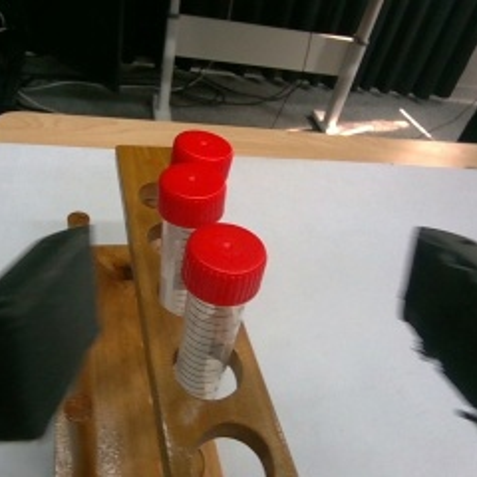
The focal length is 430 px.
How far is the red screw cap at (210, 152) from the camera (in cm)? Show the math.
True size ~ 2.0 cm
Edges: (173, 143), (231, 158)
Apparent size = sqrt((231 - 173)**2 + (158 - 143)**2) = 60 px
Depth = focal length * true size / apparent size = 430 * 2.0 / 60 = 14.3 cm
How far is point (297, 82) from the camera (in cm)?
226.5
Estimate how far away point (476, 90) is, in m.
2.55
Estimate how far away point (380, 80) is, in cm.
232.9
